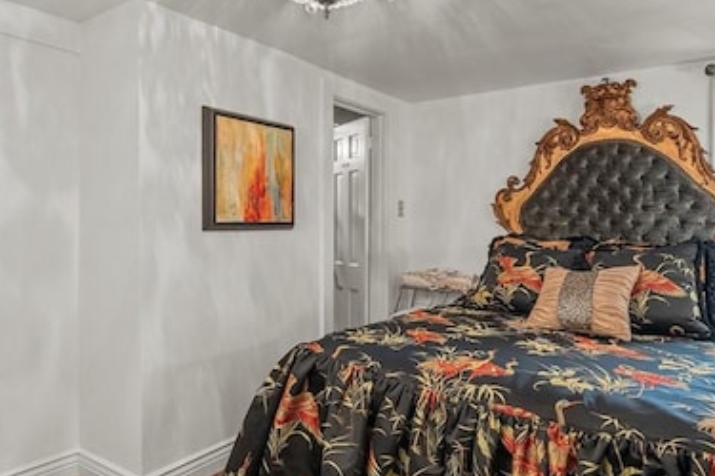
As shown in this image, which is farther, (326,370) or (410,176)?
(410,176)

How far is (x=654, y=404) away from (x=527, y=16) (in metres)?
1.87

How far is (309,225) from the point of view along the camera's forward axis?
134 inches

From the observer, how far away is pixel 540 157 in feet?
11.4

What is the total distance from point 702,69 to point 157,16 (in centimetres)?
294

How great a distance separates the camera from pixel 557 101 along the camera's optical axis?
357cm

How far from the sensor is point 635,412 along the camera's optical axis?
4.58 ft

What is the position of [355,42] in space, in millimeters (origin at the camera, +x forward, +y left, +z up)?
(3006, -1, 1059)

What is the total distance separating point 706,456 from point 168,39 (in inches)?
102

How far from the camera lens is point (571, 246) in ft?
9.36

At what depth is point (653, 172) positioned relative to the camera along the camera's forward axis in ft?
9.98

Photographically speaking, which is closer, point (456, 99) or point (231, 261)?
point (231, 261)

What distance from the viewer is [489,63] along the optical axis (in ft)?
10.7

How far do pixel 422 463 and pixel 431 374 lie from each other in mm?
264

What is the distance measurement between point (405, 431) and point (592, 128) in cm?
239

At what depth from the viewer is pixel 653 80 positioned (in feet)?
10.5

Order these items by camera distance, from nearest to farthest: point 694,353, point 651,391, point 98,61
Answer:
point 651,391 → point 694,353 → point 98,61

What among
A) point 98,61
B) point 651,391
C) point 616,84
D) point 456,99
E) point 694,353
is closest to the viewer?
point 651,391

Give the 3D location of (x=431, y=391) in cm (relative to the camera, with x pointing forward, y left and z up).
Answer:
(169, -23, -46)

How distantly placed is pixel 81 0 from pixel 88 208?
37.0 inches

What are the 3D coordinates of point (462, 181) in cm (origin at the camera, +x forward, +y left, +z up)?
(403, -78, 41)

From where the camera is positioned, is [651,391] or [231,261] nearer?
[651,391]

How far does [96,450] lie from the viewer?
2.79m
